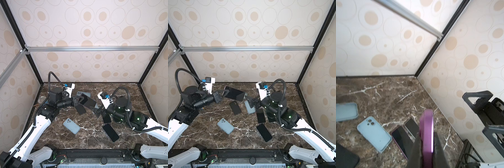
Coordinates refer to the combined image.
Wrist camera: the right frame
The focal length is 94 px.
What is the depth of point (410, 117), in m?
0.59
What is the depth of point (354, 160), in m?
0.33
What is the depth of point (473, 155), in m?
0.70
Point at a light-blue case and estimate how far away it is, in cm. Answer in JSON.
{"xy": [374, 133], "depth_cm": 42.2}
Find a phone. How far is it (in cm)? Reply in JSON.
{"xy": [426, 127], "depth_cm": 7.4}
